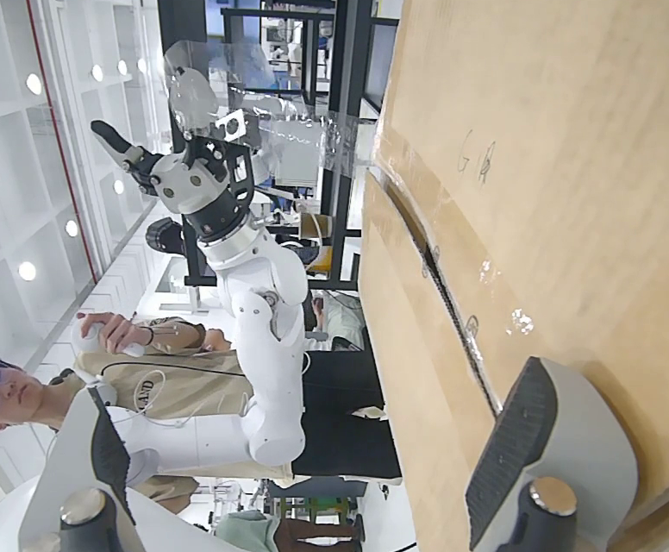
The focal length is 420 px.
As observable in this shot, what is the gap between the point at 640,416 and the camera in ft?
0.25

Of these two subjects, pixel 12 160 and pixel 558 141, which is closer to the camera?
pixel 558 141

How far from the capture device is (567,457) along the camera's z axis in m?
0.07

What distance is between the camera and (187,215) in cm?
46.2

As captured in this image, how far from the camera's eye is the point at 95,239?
5.14m

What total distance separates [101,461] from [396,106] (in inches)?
10.11

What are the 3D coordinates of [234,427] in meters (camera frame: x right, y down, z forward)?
(-0.159, 0.243, 0.622)

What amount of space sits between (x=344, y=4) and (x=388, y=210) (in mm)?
966

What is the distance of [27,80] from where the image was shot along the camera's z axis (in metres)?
4.41

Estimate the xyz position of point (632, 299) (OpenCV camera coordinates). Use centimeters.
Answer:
(5.8, 0.5, 8.1)

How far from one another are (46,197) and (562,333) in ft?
18.22

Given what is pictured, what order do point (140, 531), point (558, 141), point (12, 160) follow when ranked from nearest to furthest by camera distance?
point (558, 141) → point (140, 531) → point (12, 160)

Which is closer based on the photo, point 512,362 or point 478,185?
point 512,362

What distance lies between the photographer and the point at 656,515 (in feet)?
0.24

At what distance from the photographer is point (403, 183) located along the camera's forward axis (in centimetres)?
25.0

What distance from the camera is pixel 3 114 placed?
406.5cm

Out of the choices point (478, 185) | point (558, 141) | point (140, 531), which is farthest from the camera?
point (140, 531)

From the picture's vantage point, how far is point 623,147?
89 mm

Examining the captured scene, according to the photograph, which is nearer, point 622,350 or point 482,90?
point 622,350

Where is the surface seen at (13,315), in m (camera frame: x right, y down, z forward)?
(-3.207, 0.398, 4.023)

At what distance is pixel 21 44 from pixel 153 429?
530.4cm

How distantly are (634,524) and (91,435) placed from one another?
120 millimetres

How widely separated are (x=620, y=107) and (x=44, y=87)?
19.075 ft
